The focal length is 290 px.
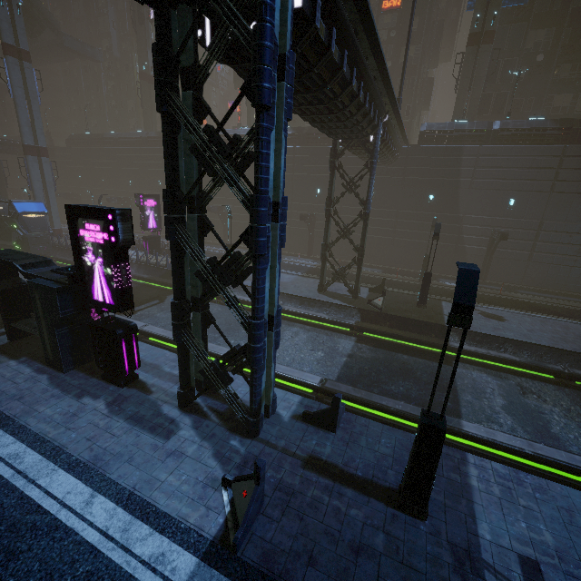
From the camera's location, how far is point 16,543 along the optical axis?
5645mm

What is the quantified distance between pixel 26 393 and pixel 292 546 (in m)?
9.68

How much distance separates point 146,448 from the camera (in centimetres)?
788

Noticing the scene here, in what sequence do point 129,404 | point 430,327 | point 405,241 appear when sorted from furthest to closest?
point 405,241, point 430,327, point 129,404

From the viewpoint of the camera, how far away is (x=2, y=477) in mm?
6855

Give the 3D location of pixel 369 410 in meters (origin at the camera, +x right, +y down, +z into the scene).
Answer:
(3.02, 4.58, 11.05)

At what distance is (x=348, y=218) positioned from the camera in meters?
32.1

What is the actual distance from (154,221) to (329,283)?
17.8 m

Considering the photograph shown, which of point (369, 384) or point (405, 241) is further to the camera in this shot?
point (405, 241)

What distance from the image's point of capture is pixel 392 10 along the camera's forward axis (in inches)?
1316

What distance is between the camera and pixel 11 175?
56.2 meters

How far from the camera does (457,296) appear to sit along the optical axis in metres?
5.32

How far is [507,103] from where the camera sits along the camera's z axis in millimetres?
31609

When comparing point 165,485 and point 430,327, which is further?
point 430,327

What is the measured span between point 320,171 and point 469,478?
3041cm

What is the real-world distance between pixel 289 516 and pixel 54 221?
42.2m

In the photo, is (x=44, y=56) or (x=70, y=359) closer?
(x=70, y=359)

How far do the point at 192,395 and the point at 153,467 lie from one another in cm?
222

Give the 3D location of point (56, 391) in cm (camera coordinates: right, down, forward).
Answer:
(-786, 340, 977)

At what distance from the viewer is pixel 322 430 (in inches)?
348

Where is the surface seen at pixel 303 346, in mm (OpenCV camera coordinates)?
(723, 3066, 15953)

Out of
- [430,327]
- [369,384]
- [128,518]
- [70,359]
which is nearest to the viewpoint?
[128,518]

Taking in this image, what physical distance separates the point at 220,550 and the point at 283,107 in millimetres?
9292
